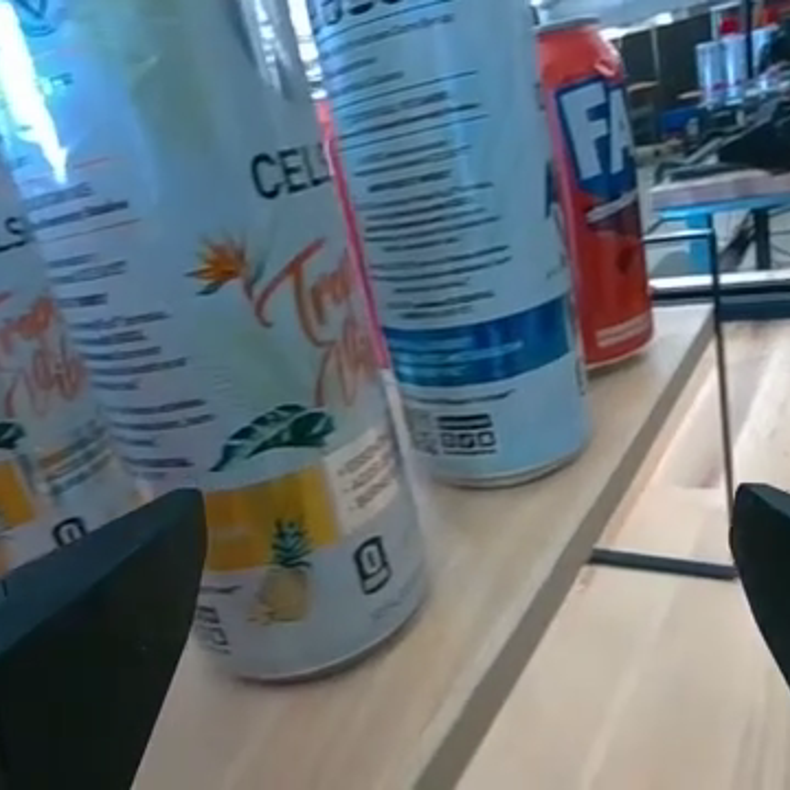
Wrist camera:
Robot: what's my move to the red can seen at (582, 69) in my own frame, on all axes (cm)? No need to be exact. Just the number. Use signs: + is right and down and forward.
Answer: [5, -8, 16]
